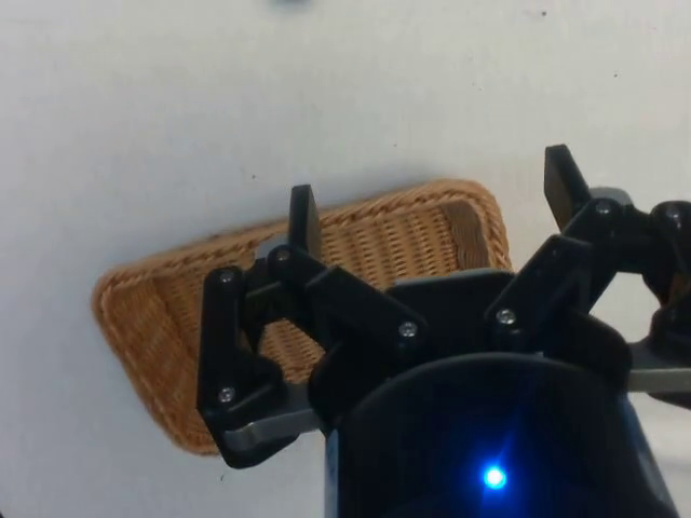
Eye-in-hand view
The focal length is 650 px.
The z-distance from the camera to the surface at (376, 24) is 447 millimeters.
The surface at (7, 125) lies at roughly 471 millimeters from the camera.
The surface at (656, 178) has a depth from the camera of 513 millimeters.
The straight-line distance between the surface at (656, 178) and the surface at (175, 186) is 370 millimeters.
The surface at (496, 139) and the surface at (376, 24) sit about 123 millimeters from each other.
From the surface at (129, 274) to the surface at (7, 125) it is 140 millimeters.
